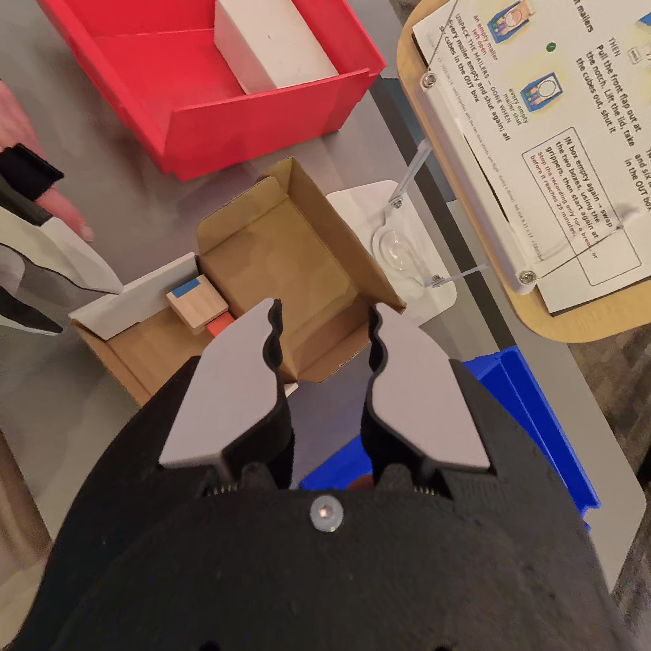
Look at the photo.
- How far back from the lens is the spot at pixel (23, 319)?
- 7.3 inches, roughly.
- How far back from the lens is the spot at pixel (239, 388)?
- 3.1 inches, roughly.
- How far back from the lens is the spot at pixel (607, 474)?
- 19.7 inches, roughly.
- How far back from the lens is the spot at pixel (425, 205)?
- 18.5 inches, roughly.
